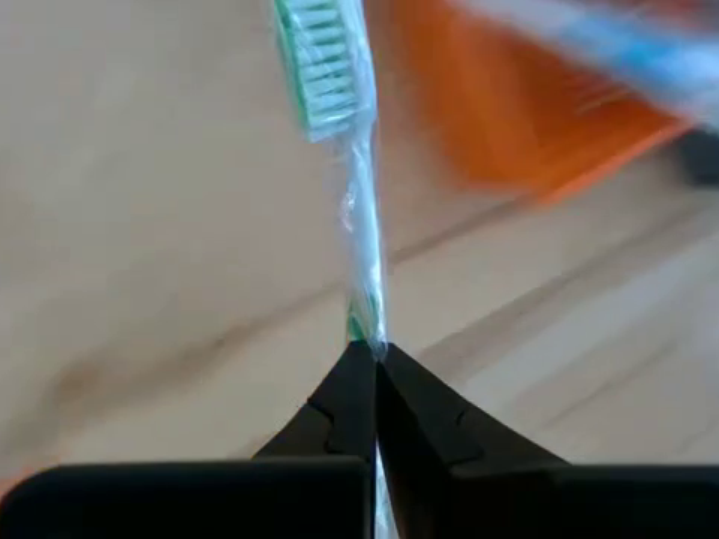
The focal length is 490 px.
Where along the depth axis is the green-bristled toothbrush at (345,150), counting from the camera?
19.9 centimeters
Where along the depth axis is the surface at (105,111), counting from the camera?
16.4 centimeters
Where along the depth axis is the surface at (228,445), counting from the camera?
18.6 centimeters
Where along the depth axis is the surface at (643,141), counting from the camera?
20.7 centimeters
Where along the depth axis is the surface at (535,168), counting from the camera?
20.6 centimeters
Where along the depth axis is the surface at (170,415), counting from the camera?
17.7 centimeters
